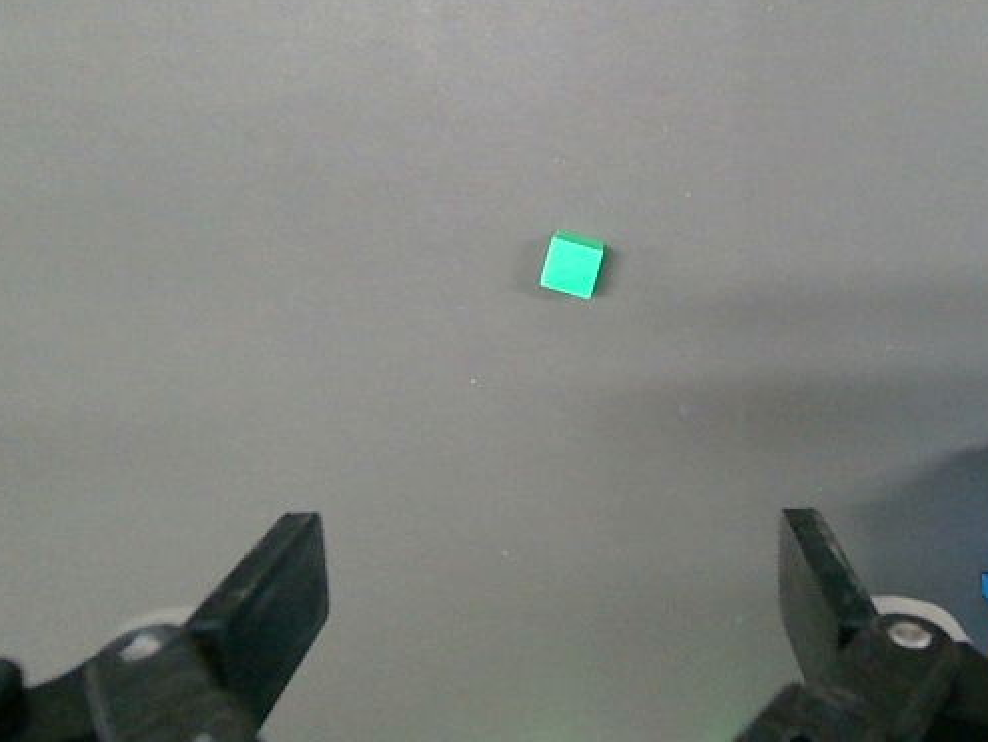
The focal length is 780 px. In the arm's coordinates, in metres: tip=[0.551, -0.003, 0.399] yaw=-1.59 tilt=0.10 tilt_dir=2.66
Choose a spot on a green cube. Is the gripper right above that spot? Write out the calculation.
Green cube: at (572, 265)
Spot straight below the gripper: (613, 258)
Offset right in the image ≈ -0.027 m
Offset up in the image ≈ 0.000 m
Image right, in the arm's axes = (cos(yaw), sin(yaw)) = (cos(-1.59), sin(-1.59)) = (-0.019, -1.000)
Image up, in the arm's axes = (-sin(yaw), cos(yaw)) = (1.000, -0.019)
Move = offset right * image right + offset up * image up = -0.027 * (-0.019, -1.000) + 0.000 * (1.000, -0.019) = (0.001, 0.027) m
Goal = tip + move = (0.551, -0.003) + (0.001, 0.027) = (0.552, 0.024) m
Length of the move = sqrt(0.001^2 + 0.027^2) = 0.027 m
Lined up (within 0.02 m)? 0.027 >= 0.02, so no
